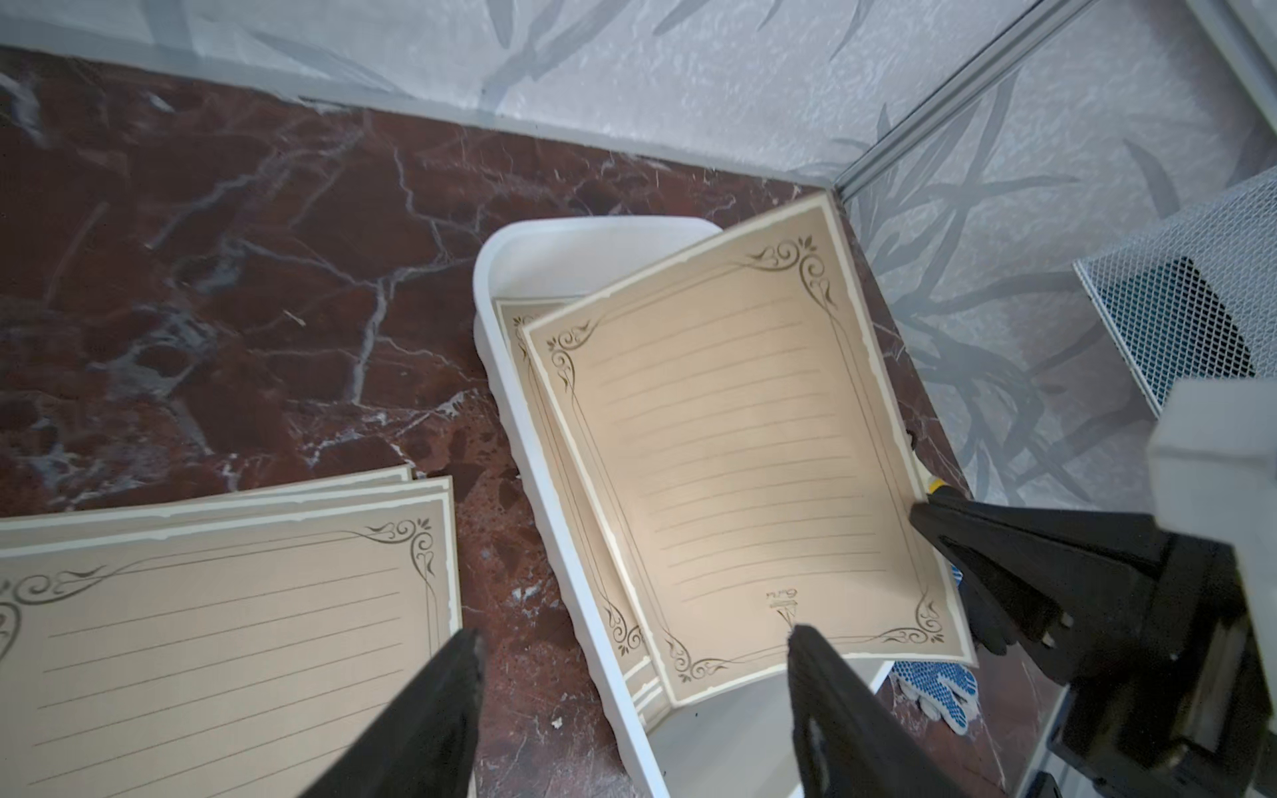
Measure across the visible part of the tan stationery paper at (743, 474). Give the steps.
Actual size ≈ 18.1 cm
Opposite edges: (598, 520), (901, 425)
Size in the image = sqrt((901 - 598)^2 + (520 - 425)^2) = 318 px
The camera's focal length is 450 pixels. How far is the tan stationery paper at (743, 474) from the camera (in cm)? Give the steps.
Depth = focal length * actual size / size in the image = 450 * 18.1 / 318 = 25.6 cm
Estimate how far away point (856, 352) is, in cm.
20.2
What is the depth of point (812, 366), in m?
0.21
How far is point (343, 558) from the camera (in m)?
0.24
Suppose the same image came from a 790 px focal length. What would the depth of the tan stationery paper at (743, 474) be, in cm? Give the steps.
Depth = focal length * actual size / size in the image = 790 * 18.1 / 318 = 45.0 cm
